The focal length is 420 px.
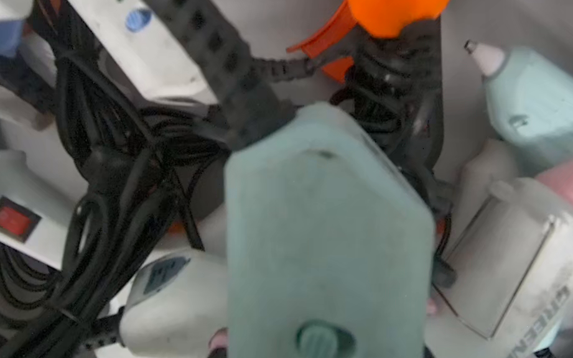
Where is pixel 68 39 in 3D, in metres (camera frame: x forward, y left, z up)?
(0.177, 0.090, 0.055)

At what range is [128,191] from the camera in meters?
0.151

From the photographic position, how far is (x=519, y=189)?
0.539 ft

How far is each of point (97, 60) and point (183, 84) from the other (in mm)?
71

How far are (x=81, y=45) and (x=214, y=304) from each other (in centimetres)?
11.4

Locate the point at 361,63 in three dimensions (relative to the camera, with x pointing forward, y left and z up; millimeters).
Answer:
(131, -24, 35)

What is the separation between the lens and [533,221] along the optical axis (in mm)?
154

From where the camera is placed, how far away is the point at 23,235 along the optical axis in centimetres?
16.6

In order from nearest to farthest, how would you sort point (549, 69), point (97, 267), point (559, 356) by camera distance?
point (97, 267) < point (549, 69) < point (559, 356)

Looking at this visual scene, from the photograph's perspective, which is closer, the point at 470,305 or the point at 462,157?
the point at 470,305

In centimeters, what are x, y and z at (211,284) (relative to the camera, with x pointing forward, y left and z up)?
(14.8, 2.4, -3.2)

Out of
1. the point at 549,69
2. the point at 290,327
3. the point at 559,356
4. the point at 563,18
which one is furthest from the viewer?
the point at 559,356

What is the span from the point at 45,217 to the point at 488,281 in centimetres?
16.9

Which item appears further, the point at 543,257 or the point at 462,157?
the point at 462,157

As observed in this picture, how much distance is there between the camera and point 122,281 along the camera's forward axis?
0.155 meters

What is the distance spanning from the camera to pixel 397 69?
12.5 cm

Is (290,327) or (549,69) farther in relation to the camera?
(549,69)

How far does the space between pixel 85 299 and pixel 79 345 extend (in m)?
0.014

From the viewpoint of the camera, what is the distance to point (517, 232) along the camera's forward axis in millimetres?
157

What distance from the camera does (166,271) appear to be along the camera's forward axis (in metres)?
0.151

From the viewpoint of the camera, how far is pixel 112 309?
0.520 feet

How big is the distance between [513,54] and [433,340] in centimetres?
11.4

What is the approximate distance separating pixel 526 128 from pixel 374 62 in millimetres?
88
